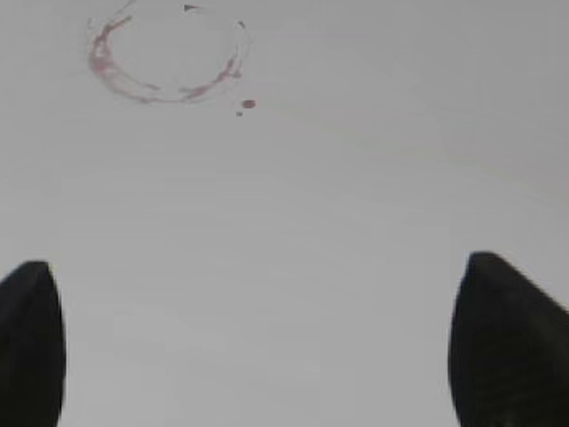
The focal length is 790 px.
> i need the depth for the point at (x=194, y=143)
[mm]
408 mm or so.
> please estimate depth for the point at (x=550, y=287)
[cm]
Roughly 37.8 cm.
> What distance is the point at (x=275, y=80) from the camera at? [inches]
The depth is 17.2 in.
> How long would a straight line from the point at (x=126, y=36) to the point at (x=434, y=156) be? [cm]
They're about 18.6 cm apart.
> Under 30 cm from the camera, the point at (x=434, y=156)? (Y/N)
N
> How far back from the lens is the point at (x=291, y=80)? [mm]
439 mm or so.
